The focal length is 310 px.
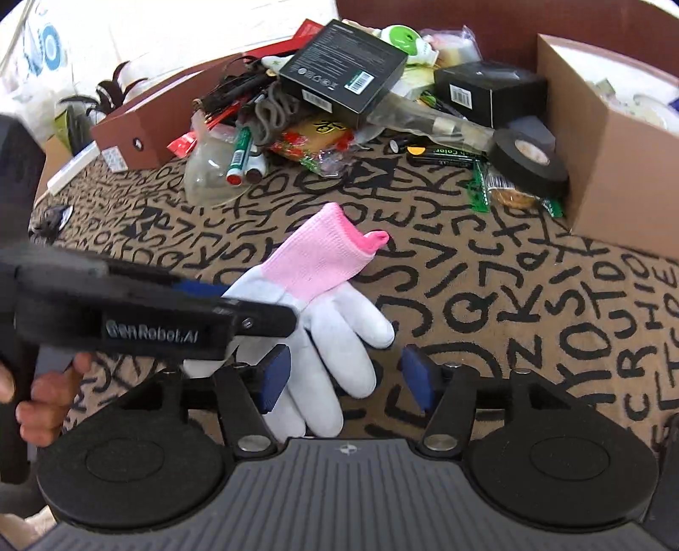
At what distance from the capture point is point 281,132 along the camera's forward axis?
0.298 m

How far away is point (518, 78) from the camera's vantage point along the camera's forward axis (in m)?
0.263

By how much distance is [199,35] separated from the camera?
48.1 centimetres

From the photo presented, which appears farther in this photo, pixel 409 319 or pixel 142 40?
pixel 142 40

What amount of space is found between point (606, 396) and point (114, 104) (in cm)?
102.3

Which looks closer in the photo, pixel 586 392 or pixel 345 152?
pixel 586 392

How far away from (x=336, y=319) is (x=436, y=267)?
0.278ft

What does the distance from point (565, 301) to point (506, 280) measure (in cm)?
4.6

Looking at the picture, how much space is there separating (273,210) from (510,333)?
22.5 cm

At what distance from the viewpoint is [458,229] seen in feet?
0.770

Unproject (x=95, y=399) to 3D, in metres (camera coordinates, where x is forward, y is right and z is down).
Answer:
(0.181, -0.202, 0.100)

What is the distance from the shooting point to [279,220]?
0.280 m

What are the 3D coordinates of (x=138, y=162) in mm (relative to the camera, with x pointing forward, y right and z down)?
(423, -349, -189)

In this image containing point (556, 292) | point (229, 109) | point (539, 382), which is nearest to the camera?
point (539, 382)

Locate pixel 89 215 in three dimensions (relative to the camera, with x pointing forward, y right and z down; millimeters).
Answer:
(384, -419, -98)

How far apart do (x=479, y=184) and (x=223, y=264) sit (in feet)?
0.764

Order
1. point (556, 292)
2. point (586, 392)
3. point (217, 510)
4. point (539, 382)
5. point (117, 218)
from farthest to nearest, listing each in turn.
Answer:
point (117, 218) > point (556, 292) > point (586, 392) > point (539, 382) > point (217, 510)

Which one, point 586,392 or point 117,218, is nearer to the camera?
point 586,392

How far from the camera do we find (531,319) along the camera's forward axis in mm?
175

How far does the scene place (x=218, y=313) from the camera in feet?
0.359

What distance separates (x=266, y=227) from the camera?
27.8 centimetres

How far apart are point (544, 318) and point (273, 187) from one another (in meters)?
0.279

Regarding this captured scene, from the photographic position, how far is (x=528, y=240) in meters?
0.218
